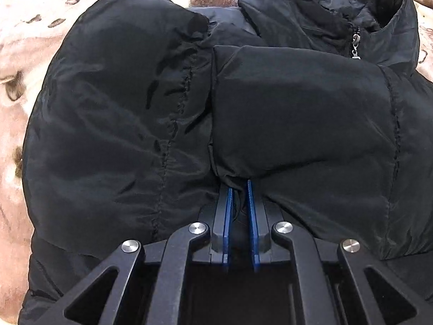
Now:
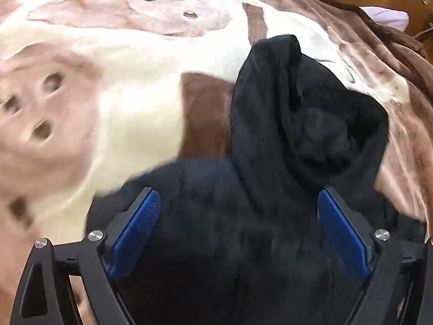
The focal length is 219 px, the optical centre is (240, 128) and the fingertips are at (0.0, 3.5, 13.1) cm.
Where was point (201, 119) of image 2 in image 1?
out of view
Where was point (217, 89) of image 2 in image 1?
out of view
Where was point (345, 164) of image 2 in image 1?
[375, 30]
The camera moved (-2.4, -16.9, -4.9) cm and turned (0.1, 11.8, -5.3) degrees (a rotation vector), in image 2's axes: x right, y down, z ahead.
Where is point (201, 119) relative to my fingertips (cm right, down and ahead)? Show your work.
In image 1: out of view, so can't triangulate
Estimated depth ≈ 28.6 cm
Right of the camera = (x - centre x) * depth / focal length = (201 - 240) * 28.6 / 219 = -5.1 cm
Down from the camera = (y - centre y) * depth / focal length = (119 - 128) * 28.6 / 219 = -1.2 cm
From the fingertips = (right, down, depth) - fingertips = (-5.1, -1.2, 28.6) - (0.0, 3.5, 13.1) = (-5.1, -4.7, 15.5) cm
Would the fingertips close on that exact spot? no
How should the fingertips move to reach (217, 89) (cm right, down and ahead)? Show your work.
In image 1: out of view, so can't triangulate
Estimated depth ≈ 32.2 cm
Right of the camera = (x - centre x) * depth / focal length = (217 - 240) * 32.2 / 219 = -3.4 cm
Down from the camera = (y - centre y) * depth / focal length = (89 - 128) * 32.2 / 219 = -5.7 cm
From the fingertips = (right, down, depth) - fingertips = (-3.4, -5.7, 32.2) - (0.0, 3.5, 13.1) = (-3.4, -9.2, 19.1) cm
Would the fingertips close on that exact spot? no
